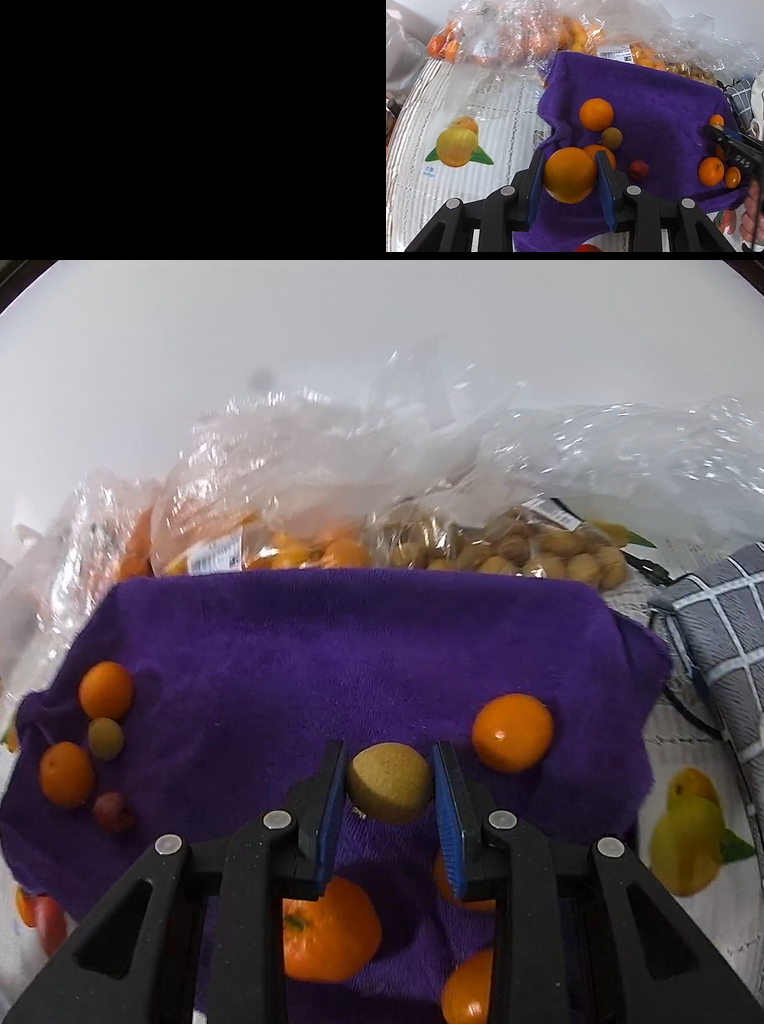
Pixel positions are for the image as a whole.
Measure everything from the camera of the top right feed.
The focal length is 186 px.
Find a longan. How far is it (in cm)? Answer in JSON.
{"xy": [611, 138], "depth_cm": 19.7}
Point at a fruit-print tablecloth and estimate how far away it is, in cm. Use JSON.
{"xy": [459, 147], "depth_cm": 18.1}
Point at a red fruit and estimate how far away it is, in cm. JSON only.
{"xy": [639, 170], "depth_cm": 18.2}
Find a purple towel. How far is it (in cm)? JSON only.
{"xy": [648, 92], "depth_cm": 27.4}
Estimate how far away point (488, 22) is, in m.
0.217
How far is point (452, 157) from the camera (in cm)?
17.3
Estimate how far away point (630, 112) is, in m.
0.247
